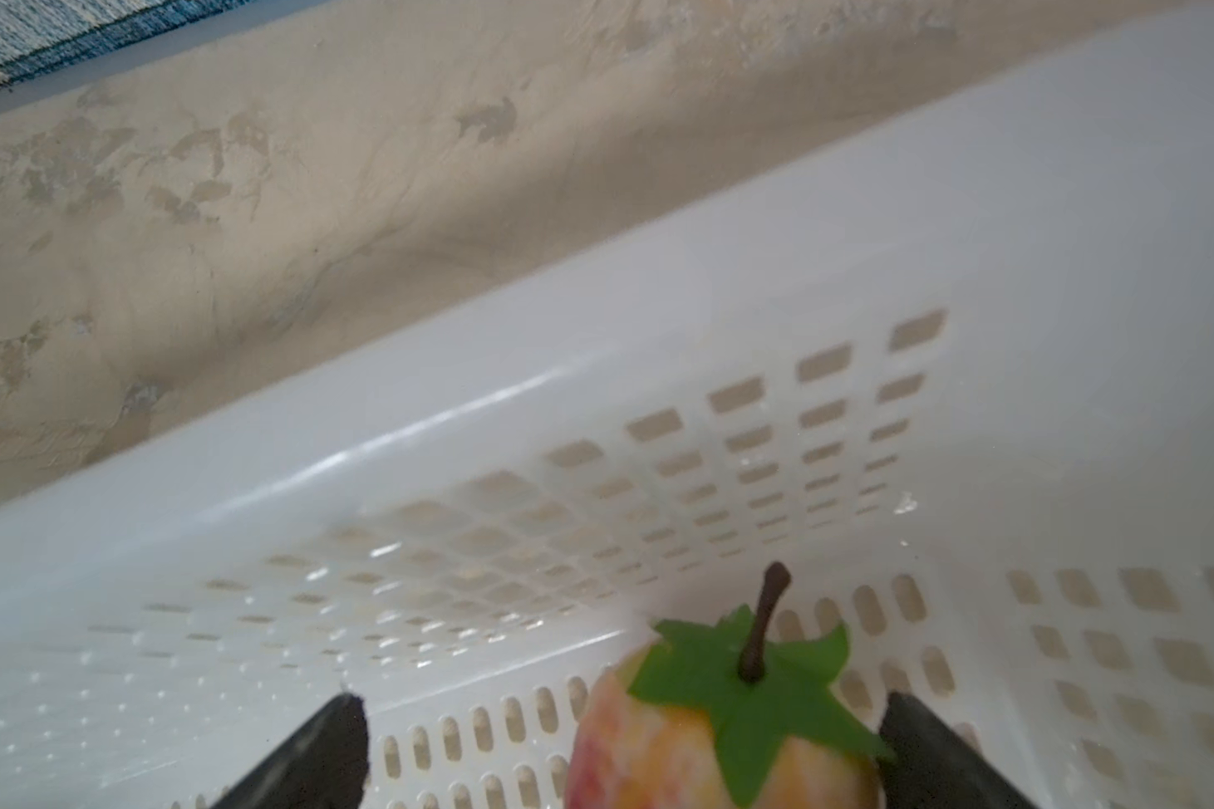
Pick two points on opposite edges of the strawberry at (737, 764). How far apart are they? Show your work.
Real size ≈ 5.0 cm
Opposite edges: (572, 764), (881, 764)
Apparent size = 881 − 572 = 309 px
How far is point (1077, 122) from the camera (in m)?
0.05
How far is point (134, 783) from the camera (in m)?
0.18
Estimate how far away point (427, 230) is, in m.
0.19
